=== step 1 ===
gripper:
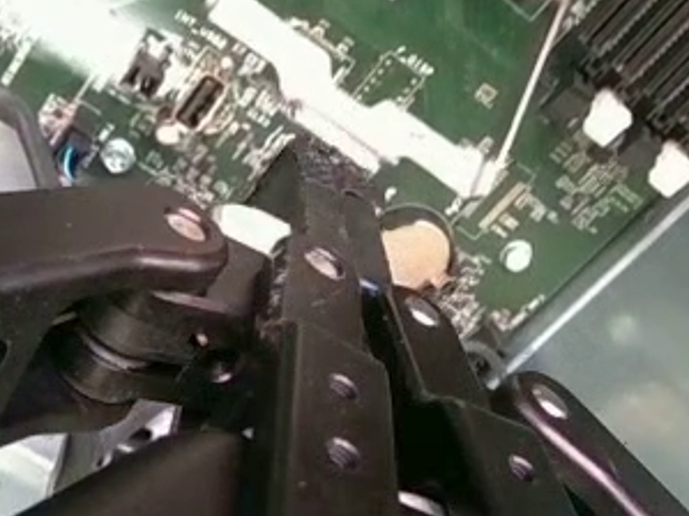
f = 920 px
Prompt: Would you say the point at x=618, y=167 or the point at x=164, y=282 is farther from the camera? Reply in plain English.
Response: Between the point at x=618, y=167 and the point at x=164, y=282, the one lying at greater depth is the point at x=618, y=167.

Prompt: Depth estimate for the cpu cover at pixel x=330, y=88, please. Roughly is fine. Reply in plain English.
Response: The range from the camera to the cpu cover at pixel x=330, y=88 is 8 inches.

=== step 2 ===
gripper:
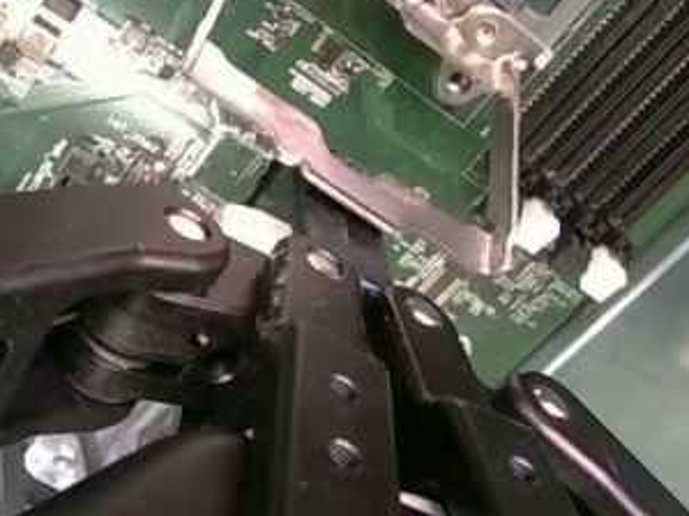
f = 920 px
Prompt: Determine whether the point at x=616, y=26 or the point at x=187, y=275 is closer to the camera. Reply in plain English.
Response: When the point at x=616, y=26 and the point at x=187, y=275 are compared by distance to the camera, the closer is the point at x=187, y=275.

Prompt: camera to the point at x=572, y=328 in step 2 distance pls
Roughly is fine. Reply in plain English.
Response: The image puts the point at x=572, y=328 in step 2 at a depth of 9 inches.

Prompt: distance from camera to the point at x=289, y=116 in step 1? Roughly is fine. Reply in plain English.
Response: The camera sees the point at x=289, y=116 in step 1 at a depth of 8 inches.

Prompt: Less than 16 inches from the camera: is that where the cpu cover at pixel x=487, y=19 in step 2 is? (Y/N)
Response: Y

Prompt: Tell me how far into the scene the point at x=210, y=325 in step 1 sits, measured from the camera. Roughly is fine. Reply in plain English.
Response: Relative to the camera, the point at x=210, y=325 in step 1 sits at a depth of 5 inches.

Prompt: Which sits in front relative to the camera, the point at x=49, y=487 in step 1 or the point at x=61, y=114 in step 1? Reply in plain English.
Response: Between the point at x=61, y=114 in step 1 and the point at x=49, y=487 in step 1, the nearer to the camera turns out to be the point at x=49, y=487 in step 1.

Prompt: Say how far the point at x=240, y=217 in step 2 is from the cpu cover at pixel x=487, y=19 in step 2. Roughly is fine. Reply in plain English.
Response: The distance of the point at x=240, y=217 in step 2 from the cpu cover at pixel x=487, y=19 in step 2 is about 3 inches.

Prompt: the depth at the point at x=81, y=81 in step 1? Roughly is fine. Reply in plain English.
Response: The camera is separated from the point at x=81, y=81 in step 1 by 8 inches.

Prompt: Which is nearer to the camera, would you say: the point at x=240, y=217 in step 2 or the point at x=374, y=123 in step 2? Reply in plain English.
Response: Checking the point at x=240, y=217 in step 2 against the point at x=374, y=123 in step 2, the one with less depth is the point at x=240, y=217 in step 2.

